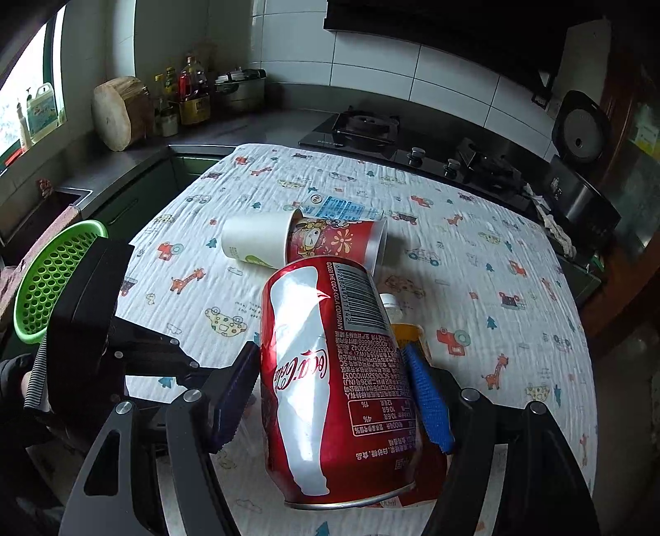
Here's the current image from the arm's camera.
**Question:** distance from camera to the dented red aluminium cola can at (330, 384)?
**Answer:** 79 mm

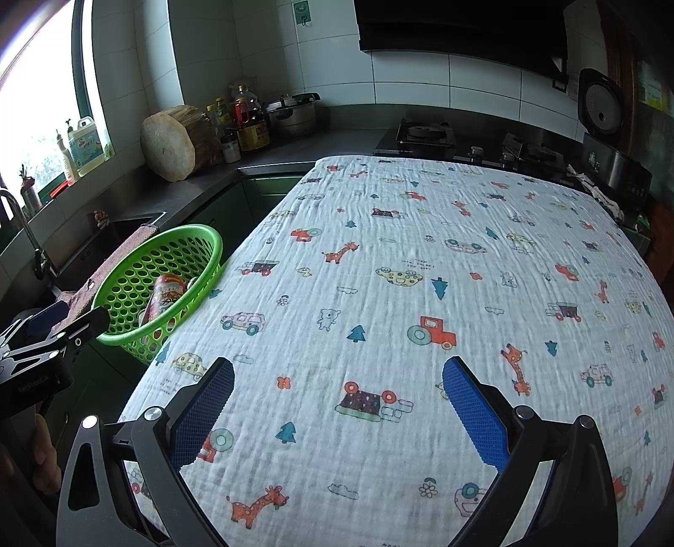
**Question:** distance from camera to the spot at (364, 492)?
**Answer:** 128 mm

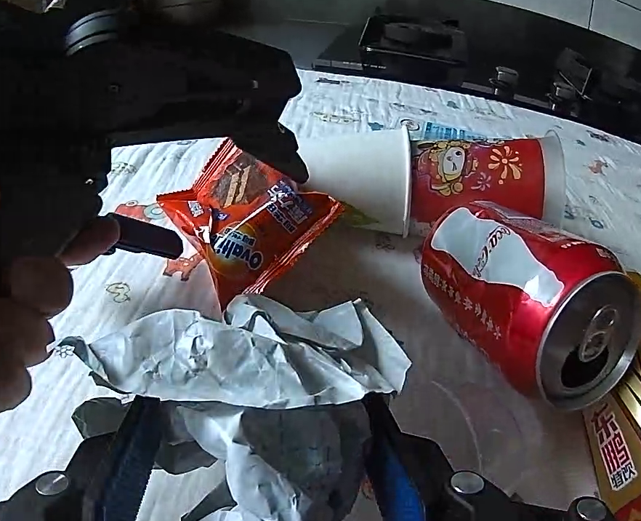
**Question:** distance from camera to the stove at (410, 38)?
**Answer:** 753 mm

